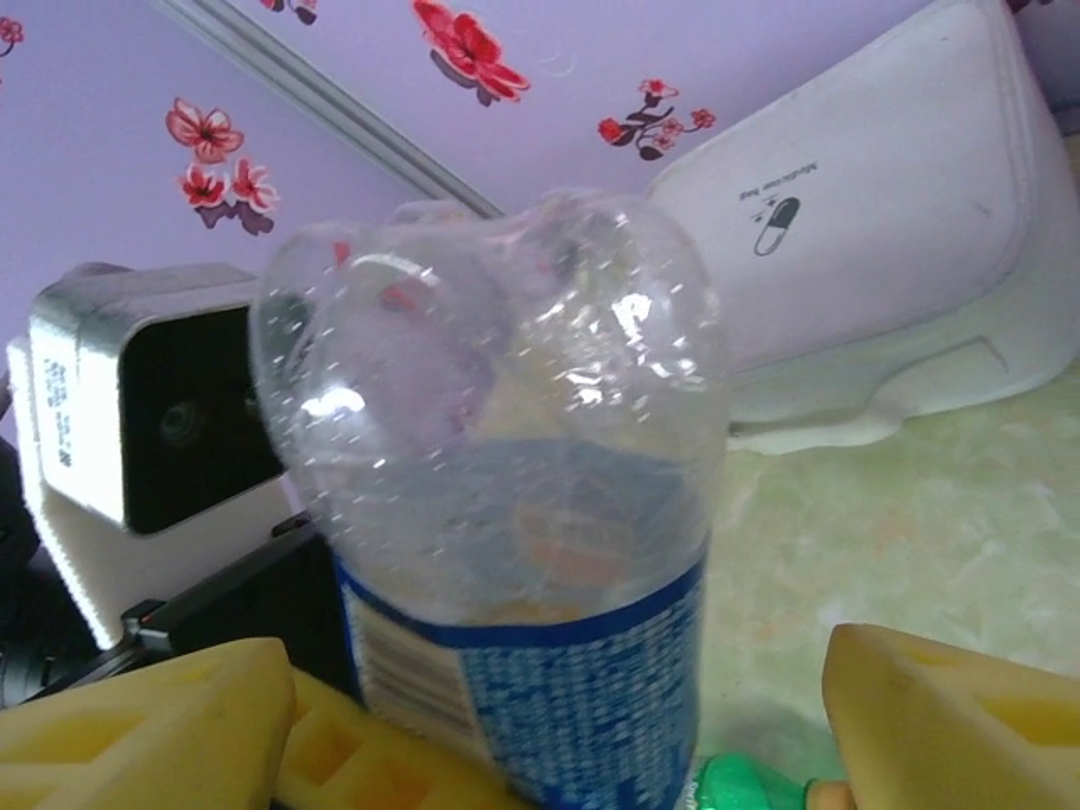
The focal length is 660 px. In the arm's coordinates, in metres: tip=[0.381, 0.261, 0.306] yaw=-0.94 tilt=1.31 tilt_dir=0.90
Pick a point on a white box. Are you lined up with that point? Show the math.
White box: at (878, 203)
Where the gripper would land if lowered vertically: below the image
Offset right in the image ≈ 0.063 m
Offset up in the image ≈ 0.276 m
Image right, in the arm's axes = (cos(yaw), sin(yaw)) = (cos(-0.94), sin(-0.94)) = (0.590, -0.808)
Image up, in the arm's axes = (-sin(yaw), cos(yaw)) = (0.808, 0.590)
Move = offset right * image right + offset up * image up = 0.063 * (0.590, -0.808) + 0.276 * (0.808, 0.590) = (0.260, 0.112) m
Goal = tip + move = (0.381, 0.261) + (0.260, 0.112) = (0.641, 0.373) m
Distance to move = sqrt(0.260^2 + 0.112^2) = 0.283 m
Lined up (within 0.02 m)? 0.283 >= 0.02, so no
